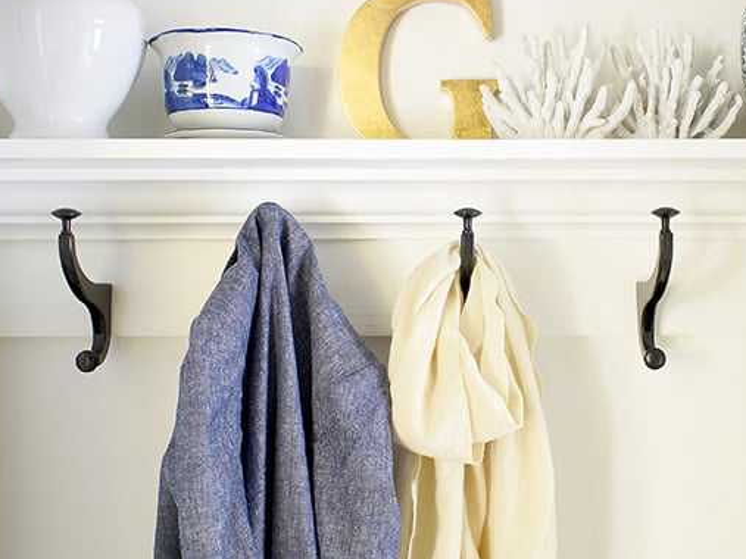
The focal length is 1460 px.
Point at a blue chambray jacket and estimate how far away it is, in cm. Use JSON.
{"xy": [277, 556], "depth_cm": 150.9}
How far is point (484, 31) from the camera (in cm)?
171.1
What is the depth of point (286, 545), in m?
1.504
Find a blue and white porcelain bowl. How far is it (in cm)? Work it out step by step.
Position in the image: (225, 78)
Edge pixels: (162, 71), (289, 84)
Apparent size = sqrt((289 - 162)**2 + (84 - 71)**2) = 128 px
Real size ~ 13.7 cm
Depth = focal length * real size / apparent size = 1460 * 13.7 / 128 = 156.3 cm
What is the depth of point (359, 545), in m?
1.483
